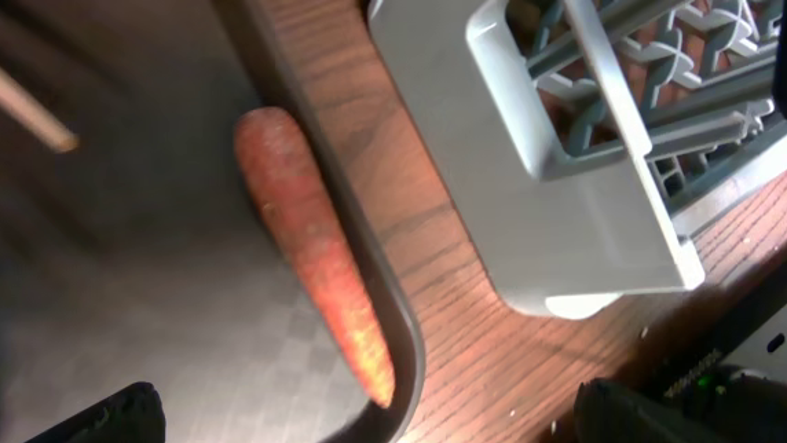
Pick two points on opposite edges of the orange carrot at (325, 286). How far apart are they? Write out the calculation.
True size ≈ 12.4 cm
Opposite edges: (256, 111), (367, 392)
Apparent size = √((367 - 256)² + (392 - 111)²) = 302 px
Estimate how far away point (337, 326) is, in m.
0.18
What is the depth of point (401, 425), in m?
0.19
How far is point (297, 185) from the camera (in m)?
0.17
